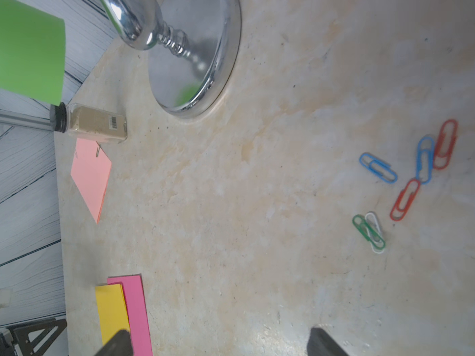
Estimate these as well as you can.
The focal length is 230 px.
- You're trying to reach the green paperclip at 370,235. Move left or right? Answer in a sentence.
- The lateral correction needed for the green paperclip at 370,235 is to the right.
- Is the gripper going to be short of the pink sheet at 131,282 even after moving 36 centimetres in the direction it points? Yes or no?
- No
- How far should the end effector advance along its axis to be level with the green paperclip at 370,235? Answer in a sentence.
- The axial distance from the jaws to the green paperclip at 370,235 is 7.7 centimetres.
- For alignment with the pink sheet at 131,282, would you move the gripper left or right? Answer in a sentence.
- Relative to my fingers, the pink sheet at 131,282 is on my left.
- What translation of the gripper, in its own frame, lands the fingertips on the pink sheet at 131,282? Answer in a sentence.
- Using the gripper's own axes, the move from the fingertips to the pink sheet at 131,282 is 16.5 centimetres left, 21.4 centimetres down and 24.6 centimetres forward.
